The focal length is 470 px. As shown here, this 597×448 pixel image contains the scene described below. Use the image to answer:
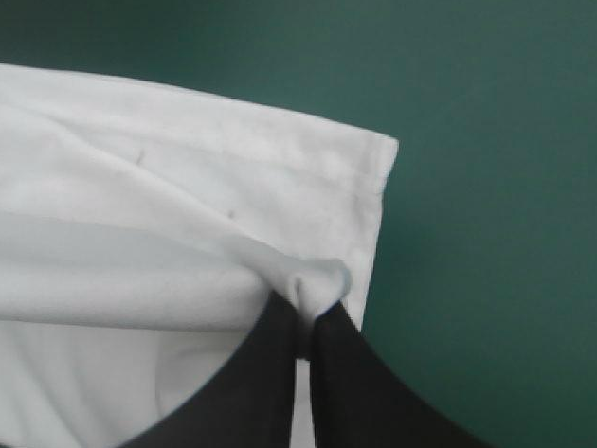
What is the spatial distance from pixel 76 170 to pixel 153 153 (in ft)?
0.104

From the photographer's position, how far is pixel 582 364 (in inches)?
8.08

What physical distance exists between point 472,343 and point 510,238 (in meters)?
0.049

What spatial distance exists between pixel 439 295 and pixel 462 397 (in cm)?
4.7

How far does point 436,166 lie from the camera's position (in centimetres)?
20.2

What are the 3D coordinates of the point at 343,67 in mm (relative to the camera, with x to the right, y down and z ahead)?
(20, -68, 202)

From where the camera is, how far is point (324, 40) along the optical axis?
0.201 m

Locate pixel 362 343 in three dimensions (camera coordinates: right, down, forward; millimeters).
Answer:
(13, 23, 94)

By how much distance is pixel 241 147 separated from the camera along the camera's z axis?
19.9 centimetres

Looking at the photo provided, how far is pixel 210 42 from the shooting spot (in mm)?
205

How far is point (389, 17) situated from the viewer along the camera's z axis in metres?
0.198

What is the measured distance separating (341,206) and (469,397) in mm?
102

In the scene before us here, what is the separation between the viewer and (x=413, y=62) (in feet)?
0.652

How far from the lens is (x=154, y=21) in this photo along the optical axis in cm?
20.6

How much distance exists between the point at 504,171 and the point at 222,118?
123mm

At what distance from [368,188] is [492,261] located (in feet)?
0.206

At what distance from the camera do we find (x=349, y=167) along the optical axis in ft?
0.652

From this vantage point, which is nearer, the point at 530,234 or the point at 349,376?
the point at 349,376

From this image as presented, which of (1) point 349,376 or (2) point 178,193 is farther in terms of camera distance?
(2) point 178,193

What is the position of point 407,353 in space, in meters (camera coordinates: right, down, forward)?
(0.048, 0.058, 0.213)
